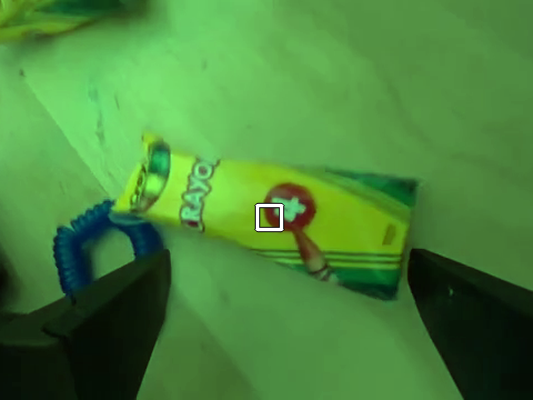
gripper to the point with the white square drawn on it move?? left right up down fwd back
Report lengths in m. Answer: 0.006 m left, 0.015 m up, 0.001 m forward
